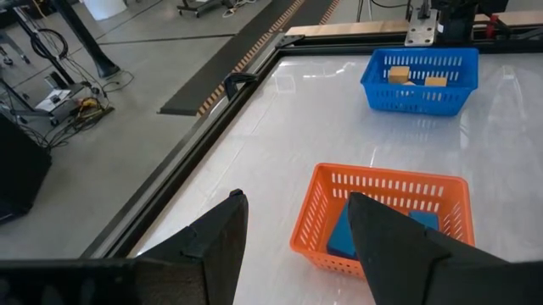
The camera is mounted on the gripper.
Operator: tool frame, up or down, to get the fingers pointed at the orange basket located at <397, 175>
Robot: Down.
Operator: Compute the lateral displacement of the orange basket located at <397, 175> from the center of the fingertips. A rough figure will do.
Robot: 0.12 m to the right.
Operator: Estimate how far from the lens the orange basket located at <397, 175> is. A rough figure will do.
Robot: Approx. 0.30 m.
